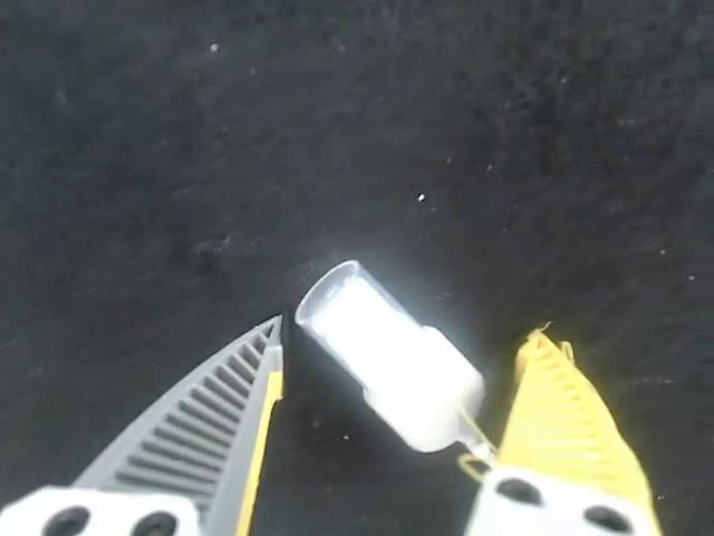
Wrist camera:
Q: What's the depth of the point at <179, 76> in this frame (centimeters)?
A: 9.7cm
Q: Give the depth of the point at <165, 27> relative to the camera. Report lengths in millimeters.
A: 93mm
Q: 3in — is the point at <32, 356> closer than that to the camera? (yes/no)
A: no
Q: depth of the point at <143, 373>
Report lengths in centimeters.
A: 13.3cm
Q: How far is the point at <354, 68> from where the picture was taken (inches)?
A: 3.7in
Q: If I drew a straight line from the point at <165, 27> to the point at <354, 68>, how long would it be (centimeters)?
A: 3.5cm
